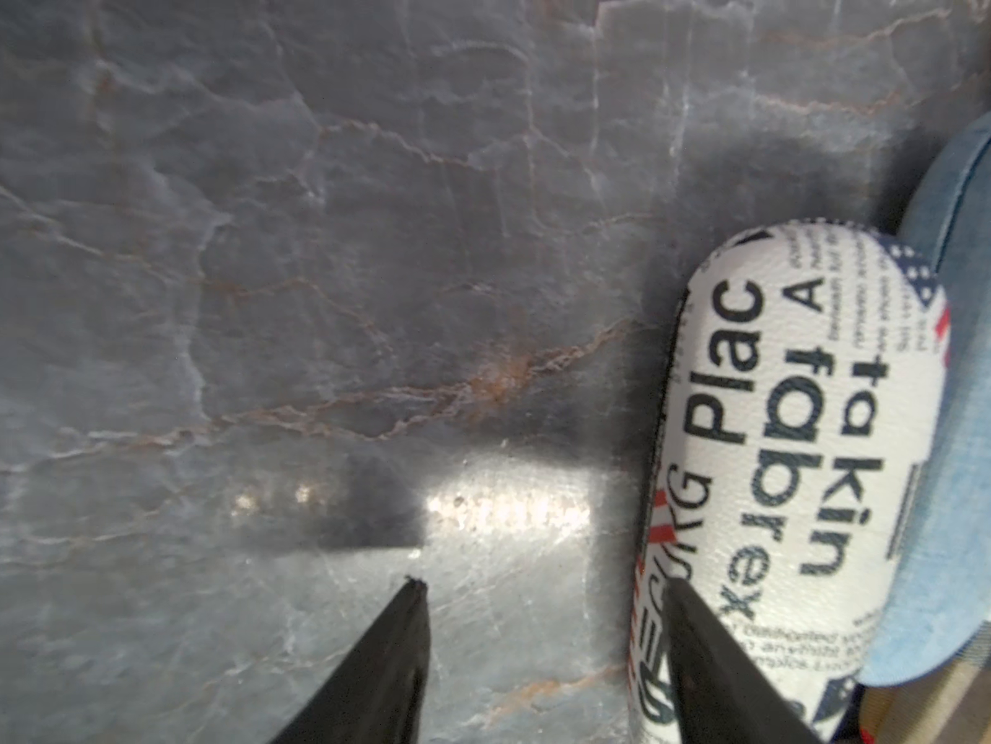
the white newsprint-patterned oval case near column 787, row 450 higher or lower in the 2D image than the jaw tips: higher
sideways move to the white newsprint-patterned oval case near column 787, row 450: right by 53 mm
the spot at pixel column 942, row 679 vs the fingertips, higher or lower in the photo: lower
